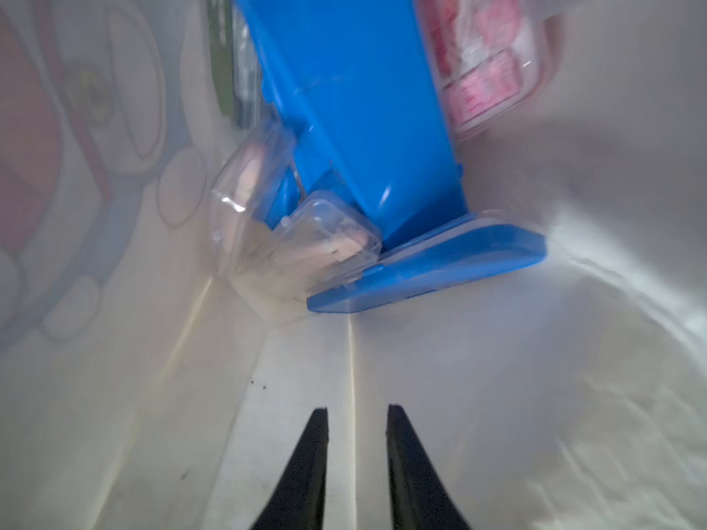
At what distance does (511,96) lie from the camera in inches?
6.05

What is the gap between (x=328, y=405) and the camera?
0.716ft

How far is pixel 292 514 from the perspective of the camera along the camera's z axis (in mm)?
60

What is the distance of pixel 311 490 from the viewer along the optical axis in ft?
0.22

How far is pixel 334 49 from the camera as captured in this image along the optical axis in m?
0.12

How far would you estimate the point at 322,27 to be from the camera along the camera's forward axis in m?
0.12

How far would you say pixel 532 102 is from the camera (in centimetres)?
15.5
